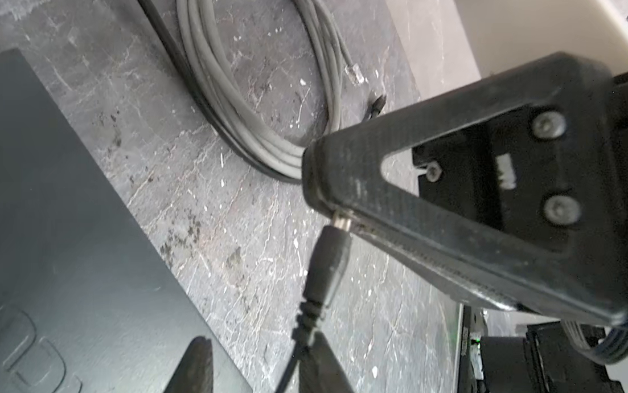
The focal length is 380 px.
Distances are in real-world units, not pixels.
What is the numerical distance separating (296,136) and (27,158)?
0.686ft

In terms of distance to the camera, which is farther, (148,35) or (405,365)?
(405,365)

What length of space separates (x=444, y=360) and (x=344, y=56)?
0.33 m

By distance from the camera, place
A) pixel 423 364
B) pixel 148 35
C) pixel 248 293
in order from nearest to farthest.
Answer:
pixel 148 35 → pixel 248 293 → pixel 423 364

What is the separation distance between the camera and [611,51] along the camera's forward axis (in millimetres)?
132

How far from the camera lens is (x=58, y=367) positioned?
0.360 feet

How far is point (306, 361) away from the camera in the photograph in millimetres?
91

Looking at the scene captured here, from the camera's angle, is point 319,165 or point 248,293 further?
point 248,293

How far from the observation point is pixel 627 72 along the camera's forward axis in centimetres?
12.5

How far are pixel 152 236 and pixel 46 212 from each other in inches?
2.47

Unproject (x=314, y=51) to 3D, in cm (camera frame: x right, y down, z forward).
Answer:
(-0.1, -13.0, 35.5)

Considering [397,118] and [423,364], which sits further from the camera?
[423,364]

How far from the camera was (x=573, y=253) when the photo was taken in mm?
107

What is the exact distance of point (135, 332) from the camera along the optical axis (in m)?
0.13

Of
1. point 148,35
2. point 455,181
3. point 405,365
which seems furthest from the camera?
point 405,365

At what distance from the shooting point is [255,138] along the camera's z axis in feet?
0.74

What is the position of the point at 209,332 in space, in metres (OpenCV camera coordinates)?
(-0.045, 0.052, 0.162)

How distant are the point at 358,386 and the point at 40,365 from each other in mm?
245

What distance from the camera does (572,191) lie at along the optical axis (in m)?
0.11

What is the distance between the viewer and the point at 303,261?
0.27 metres

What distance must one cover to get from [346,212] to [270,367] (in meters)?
0.16

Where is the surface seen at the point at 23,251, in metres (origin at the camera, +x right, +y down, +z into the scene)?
(-0.086, 0.015, 0.104)

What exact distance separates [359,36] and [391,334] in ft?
1.04
